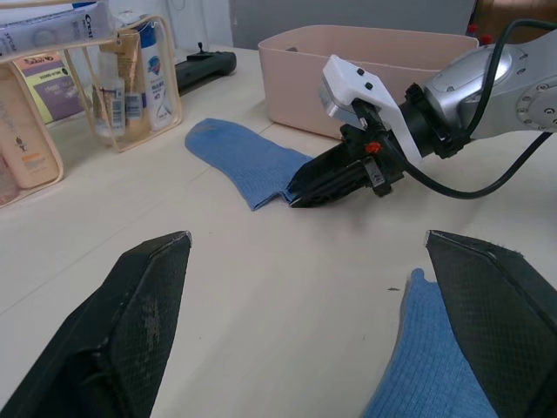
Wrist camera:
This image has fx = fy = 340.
### For pixel (30, 217) and pixel (90, 174), whose distance to the camera is larger? Reply in plain English.
For pixel (30, 217) versus pixel (90, 174), the deeper object is pixel (90, 174).

### For pixel (31, 38) and pixel (467, 104), whose distance to the camera is larger? Reply in plain English.
For pixel (31, 38) versus pixel (467, 104), the deeper object is pixel (31, 38).

### For pixel (134, 165) and pixel (203, 381), whose distance to the camera is larger? Reply in plain English.
For pixel (134, 165) versus pixel (203, 381), the deeper object is pixel (134, 165).

### depth from camera for pixel (436, 114)
Reply in plain English.
Pixel (436, 114) sits 25 centimetres from the camera.

